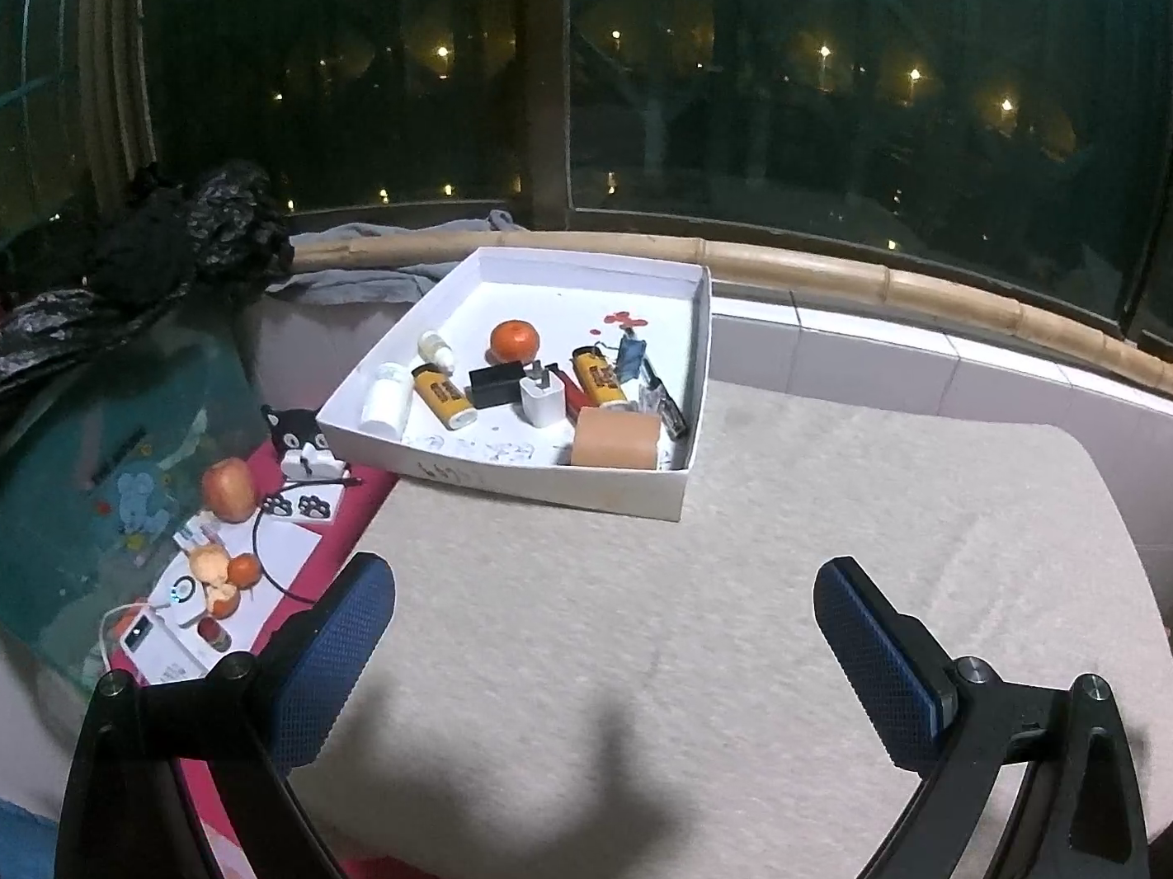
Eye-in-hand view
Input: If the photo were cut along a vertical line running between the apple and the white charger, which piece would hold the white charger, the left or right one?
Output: Right.
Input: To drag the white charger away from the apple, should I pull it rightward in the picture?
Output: Yes.
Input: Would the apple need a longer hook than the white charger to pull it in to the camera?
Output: Yes.
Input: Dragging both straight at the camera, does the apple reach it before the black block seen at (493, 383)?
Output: No.
